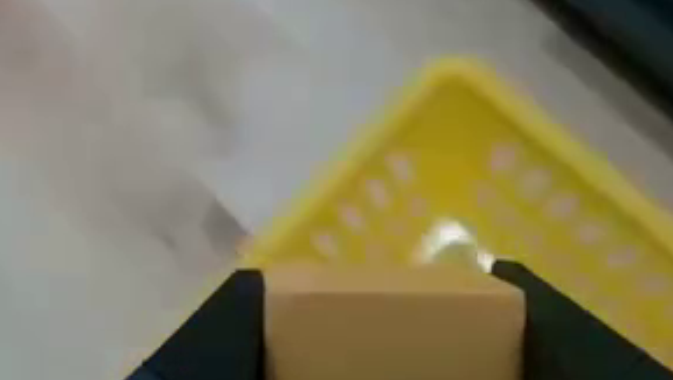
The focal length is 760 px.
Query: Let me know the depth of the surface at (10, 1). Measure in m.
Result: Estimated at 0.217 meters.
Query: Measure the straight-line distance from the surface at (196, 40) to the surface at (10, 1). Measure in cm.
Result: Somewhere around 6.1 centimeters.
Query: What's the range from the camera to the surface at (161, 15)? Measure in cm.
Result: Close to 21.0 centimeters.
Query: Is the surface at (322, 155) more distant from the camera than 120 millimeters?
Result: Yes.
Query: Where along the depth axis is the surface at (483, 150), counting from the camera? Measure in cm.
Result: Looks like 14.9 centimeters.
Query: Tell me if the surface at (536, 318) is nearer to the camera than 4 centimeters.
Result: No.
